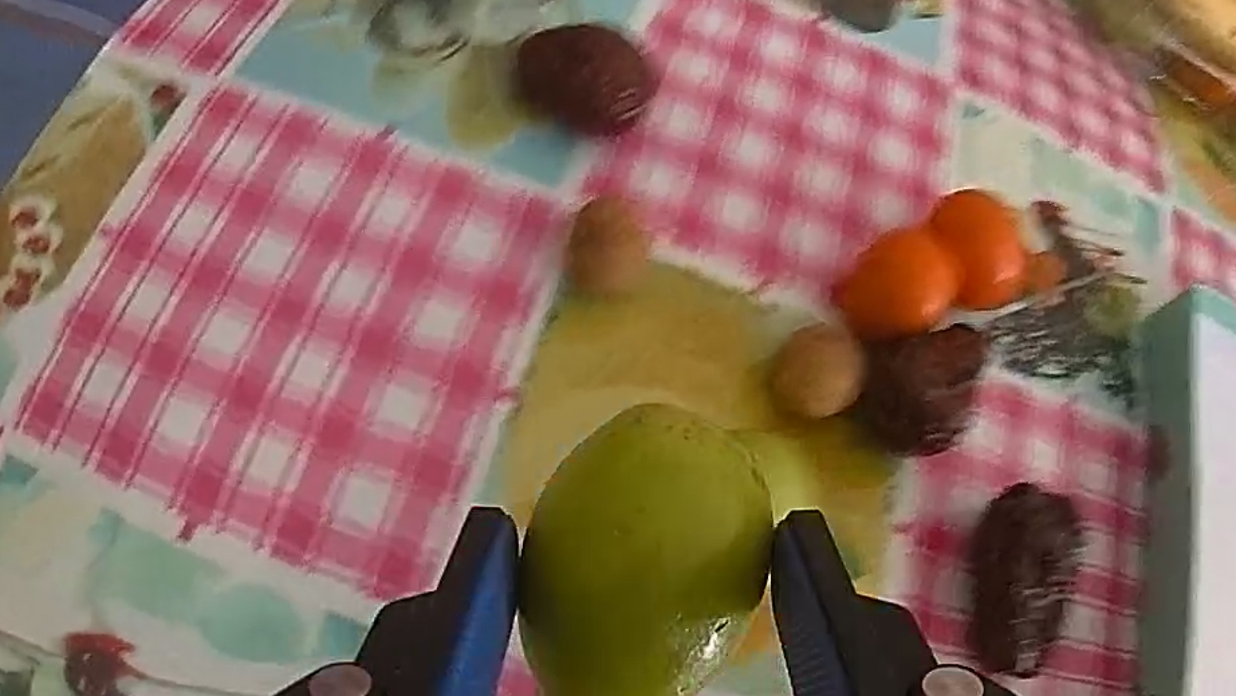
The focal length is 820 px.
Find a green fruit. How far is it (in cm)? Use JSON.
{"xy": [640, 569], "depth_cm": 10.5}
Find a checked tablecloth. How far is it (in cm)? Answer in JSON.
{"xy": [298, 279], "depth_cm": 21.1}
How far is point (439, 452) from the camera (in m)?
0.201
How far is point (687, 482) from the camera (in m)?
0.112
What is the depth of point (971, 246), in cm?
24.2
